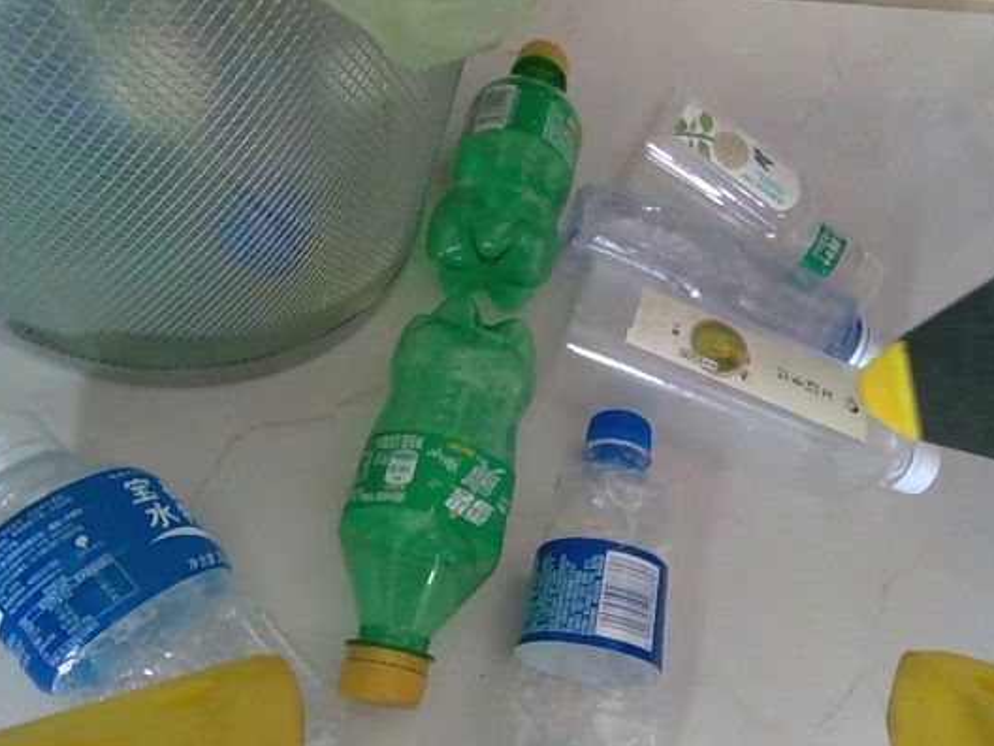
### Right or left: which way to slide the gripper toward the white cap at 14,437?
left

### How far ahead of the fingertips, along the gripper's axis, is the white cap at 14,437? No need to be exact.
15 cm

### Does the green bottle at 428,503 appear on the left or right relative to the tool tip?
left

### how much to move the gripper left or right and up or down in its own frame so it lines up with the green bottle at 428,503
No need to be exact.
left: 6 cm, then down: 7 cm

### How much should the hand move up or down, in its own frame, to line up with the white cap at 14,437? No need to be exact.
down: 4 cm

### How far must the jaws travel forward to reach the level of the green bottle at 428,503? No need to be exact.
15 cm

